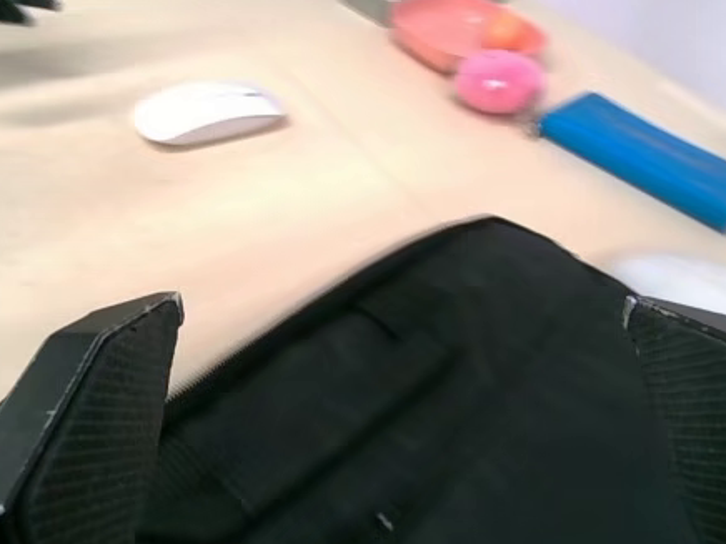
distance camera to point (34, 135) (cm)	41.6
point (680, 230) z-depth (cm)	48.7
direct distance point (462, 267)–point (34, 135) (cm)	28.7
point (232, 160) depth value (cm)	44.1
